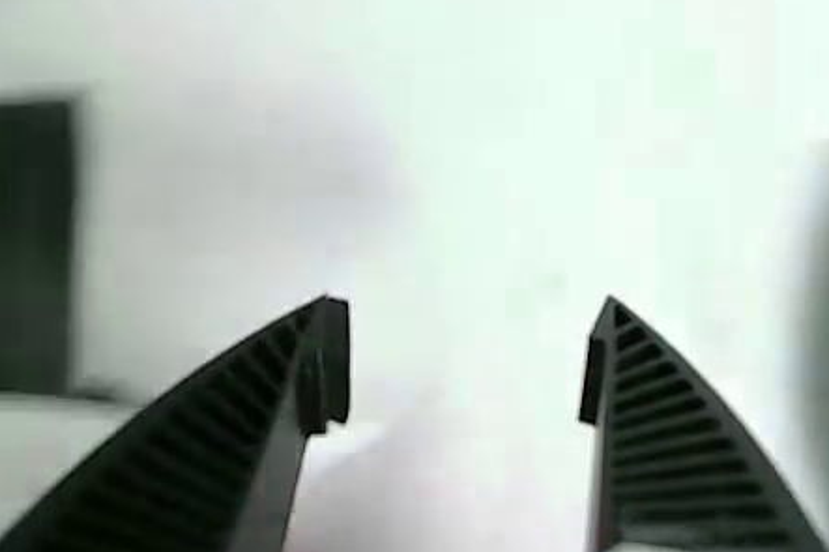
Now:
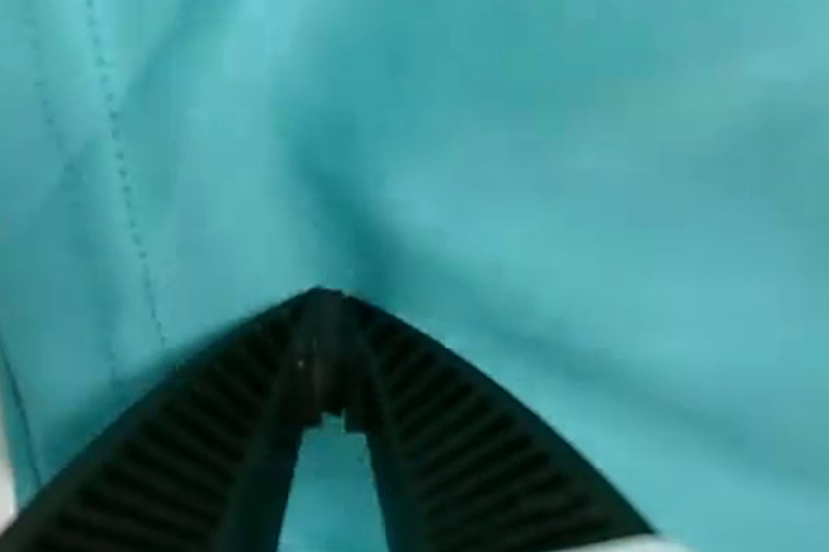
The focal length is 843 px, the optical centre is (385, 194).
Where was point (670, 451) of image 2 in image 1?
out of view
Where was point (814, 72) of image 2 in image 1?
out of view
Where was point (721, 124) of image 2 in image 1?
out of view
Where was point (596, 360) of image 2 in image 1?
out of view
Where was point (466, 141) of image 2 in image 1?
out of view
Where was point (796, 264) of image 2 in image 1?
out of view
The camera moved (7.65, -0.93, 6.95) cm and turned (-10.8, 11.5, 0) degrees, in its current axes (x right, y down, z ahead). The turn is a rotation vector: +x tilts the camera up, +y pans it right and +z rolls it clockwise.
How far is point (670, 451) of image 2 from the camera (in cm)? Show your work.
Same point in image 1: out of view, so can't triangulate
Depth by eye: about 13.6 cm
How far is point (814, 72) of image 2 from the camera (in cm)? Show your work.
Same point in image 1: out of view, so can't triangulate
Depth by eye: about 11.7 cm
